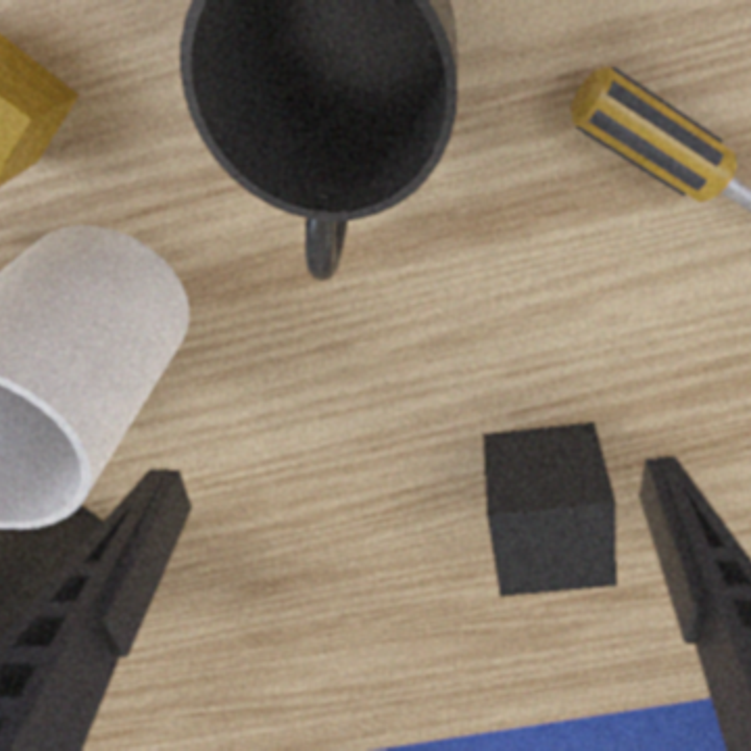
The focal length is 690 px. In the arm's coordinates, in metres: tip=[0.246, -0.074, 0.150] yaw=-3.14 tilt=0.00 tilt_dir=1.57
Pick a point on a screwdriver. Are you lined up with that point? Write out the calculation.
Screwdriver: pixel (683, 155)
Spot straight below the gripper: (436, 156)
Error right in the image ≈ 0.095 m
Error up in the image ≈ 0.006 m
Image right, in the arm's axes = (cos(yaw), sin(yaw)) = (cos(-3.14), sin(-3.14)) = (-1.000, -0.002)
Image up, in the arm's axes = (-sin(yaw), cos(yaw)) = (0.002, -1.000)
Move = error right * image right + error up * image up = 0.095 * (-1.000, -0.002) + 0.006 * (0.002, -1.000) = (-0.095, -0.006) m
New position = tip + move = (0.246, -0.074) + (-0.095, -0.006) = (0.151, -0.080) m
Length of the move = sqrt((-0.095)^2 + (-0.006)^2) = 0.095 m
Lined up (within 0.02 m)? 0.095 >= 0.02, so no
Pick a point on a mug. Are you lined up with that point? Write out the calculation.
Mug: pixel (322, 105)
Spot straight below the gripper: (436, 156)
Error right in the image ≈ -0.044 m
Error up in the image ≈ 0.022 m
Image right, in the arm's axes = (cos(yaw), sin(yaw)) = (cos(-3.14), sin(-3.14)) = (-1.000, -0.002)
Image up, in the arm's axes = (-sin(yaw), cos(yaw)) = (0.002, -1.000)
Move = error right * image right + error up * image up = -0.044 * (-1.000, -0.002) + 0.022 * (0.002, -1.000) = (0.044, -0.022) m
New position = tip + move = (0.246, -0.074) + (0.044, -0.022) = (0.290, -0.096) m
Length of the move = sqrt(0.044^2 + (-0.022)^2) = 0.049 m
Lined up (within 0.02 m)? 0.049 >= 0.02, so no
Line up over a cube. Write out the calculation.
Cube: pixel (549, 510)
Spot straight below the gripper: (436, 156)
Error right in the image ≈ 0.048 m
Error up in the image ≈ -0.146 m
Image right, in the arm's axes = (cos(yaw), sin(yaw)) = (cos(-3.14), sin(-3.14)) = (-1.000, -0.002)
Image up, in the arm's axes = (-sin(yaw), cos(yaw)) = (0.002, -1.000)
Move = error right * image right + error up * image up = 0.048 * (-1.000, -0.002) + (-0.146) * (0.002, -1.000) = (-0.048, 0.146) m
New position = tip + move = (0.246, -0.074) + (-0.048, 0.146) = (0.198, 0.072) m
Length of the move = sqrt((-0.048)^2 + 0.146^2) = 0.154 m
Lined up before the move (within 0.02 m)? 0.154 >= 0.02, so no
